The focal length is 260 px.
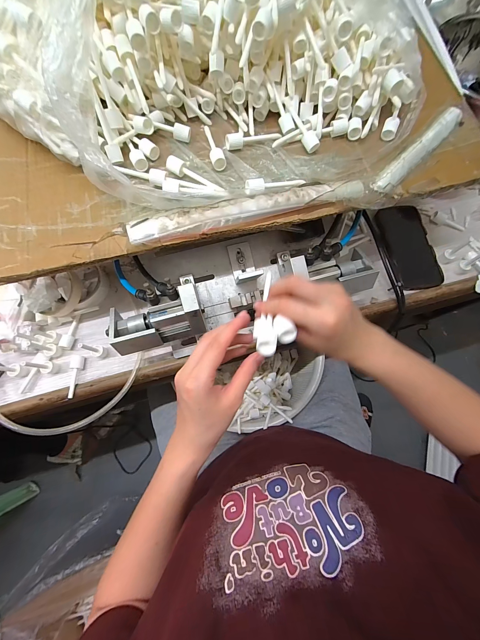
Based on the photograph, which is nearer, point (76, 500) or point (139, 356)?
point (139, 356)

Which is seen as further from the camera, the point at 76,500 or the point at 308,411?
the point at 76,500

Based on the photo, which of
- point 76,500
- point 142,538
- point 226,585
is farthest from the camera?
point 76,500

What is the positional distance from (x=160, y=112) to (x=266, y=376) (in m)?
0.526

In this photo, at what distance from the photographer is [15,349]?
0.402 meters

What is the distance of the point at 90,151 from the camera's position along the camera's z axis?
0.855 ft

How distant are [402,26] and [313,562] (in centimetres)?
57.6

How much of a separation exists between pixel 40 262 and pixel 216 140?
0.284 metres

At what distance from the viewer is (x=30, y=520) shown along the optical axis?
96.7cm

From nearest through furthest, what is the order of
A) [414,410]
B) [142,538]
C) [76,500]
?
1. [142,538]
2. [414,410]
3. [76,500]

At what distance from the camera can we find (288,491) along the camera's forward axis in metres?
0.241

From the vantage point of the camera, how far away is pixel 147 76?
13.29 inches

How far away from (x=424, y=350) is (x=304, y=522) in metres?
1.287

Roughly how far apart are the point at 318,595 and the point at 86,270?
512 millimetres

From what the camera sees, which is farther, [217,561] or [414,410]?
[414,410]

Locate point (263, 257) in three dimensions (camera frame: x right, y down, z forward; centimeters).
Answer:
(3.9, -10.2, 41.6)

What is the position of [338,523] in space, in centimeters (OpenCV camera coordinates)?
(7.8, 16.2, 20.5)

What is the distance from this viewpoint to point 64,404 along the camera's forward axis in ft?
1.338

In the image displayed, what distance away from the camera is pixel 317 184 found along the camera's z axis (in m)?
0.333

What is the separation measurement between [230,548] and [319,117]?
50.3 centimetres

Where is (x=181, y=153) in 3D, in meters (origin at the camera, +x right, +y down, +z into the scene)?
(-0.081, -0.230, 0.354)

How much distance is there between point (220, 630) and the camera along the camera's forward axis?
16.0 centimetres

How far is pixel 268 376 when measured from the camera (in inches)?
24.05
